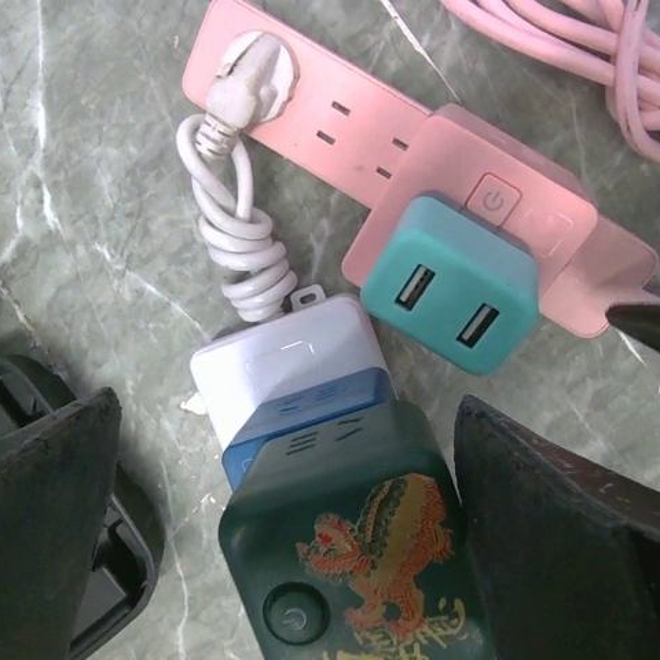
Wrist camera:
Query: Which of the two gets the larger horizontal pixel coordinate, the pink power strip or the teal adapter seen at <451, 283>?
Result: The teal adapter
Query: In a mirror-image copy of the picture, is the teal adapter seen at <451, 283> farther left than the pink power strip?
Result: Yes
